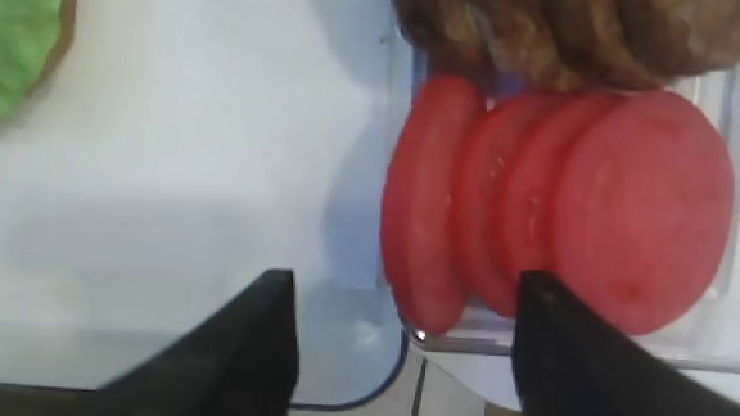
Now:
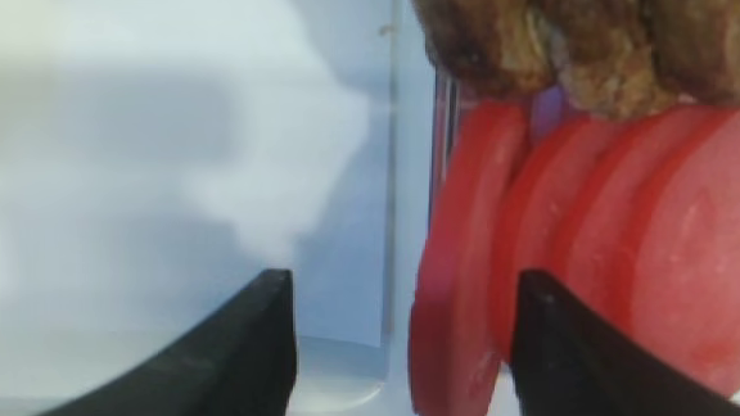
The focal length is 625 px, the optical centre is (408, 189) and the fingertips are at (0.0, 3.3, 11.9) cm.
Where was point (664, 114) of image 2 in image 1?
[577, 96]
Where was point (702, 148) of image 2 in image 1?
[606, 119]
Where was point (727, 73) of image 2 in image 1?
[602, 47]
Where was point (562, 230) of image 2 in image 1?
[502, 178]
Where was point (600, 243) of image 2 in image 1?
[531, 188]
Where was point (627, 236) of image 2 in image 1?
[552, 184]
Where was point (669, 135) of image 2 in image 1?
[581, 111]
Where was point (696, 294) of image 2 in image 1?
[612, 237]
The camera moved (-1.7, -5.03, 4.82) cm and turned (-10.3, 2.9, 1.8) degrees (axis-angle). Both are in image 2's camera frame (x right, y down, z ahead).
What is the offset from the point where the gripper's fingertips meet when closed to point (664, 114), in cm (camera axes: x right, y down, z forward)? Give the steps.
Match in image 1: (577, 96)
Lens distortion: small
With the camera's turn undone = (577, 96) rotated by (10.3, -2.9, -1.8) degrees = (545, -26)
Disparity in y = -26 - 114 = -140 px
Pixels from centre = -26 - 189 = -215 px
Depth = (focal length * move down - pixels from centre * move ahead) / disparity = (625 * (-5.03) - (-215) * 4.82) / (-140) = (-3143.75 - (-1036.3)) / (-140) = -2107.45 / (-140) = 15.1 cm
Right of the camera = (x - centre x) * depth / focal length = (664 - 408) * 15.1 / 625 = 6.2 cm
Down from the camera = (y - centre y) * depth / focal length = (114 - 189) * 15.1 / 625 = -1.8 cm
From the fingertips = (right, down, depth) - fingertips = (6.2, -1.8, 15.1) - (0.0, 3.3, 11.9) = (6.2, -5.1, 3.2) cm
Would closing now pinch that exact spot? no
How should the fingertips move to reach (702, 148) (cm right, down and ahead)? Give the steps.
Match in image 1: (606, 119)
Lens distortion: small
With the camera's turn undone = (606, 119) rotated by (10.3, -2.9, -1.8) degrees = (574, -2)
Disparity in y = -2 - 148 = -150 px
Pixels from centre = -2 - 189 = -191 px
Depth = (focal length * move down - pixels from centre * move ahead) / disparity = (625 * (-5.03) - (-191) * 4.82) / (-150) = (-3143.75 - (-920.62)) / (-150) = -2223.13 / (-150) = 14.8 cm
Right of the camera = (x - centre x) * depth / focal length = (702 - 408) * 14.8 / 625 = 7.0 cm
Down from the camera = (y - centre y) * depth / focal length = (148 - 189) * 14.8 / 625 = -1.0 cm
From the fingertips = (right, down, depth) - fingertips = (7.0, -1.0, 14.8) - (0.0, 3.3, 11.9) = (7.0, -4.3, 2.9) cm
Would closing now pinch that exact spot? no
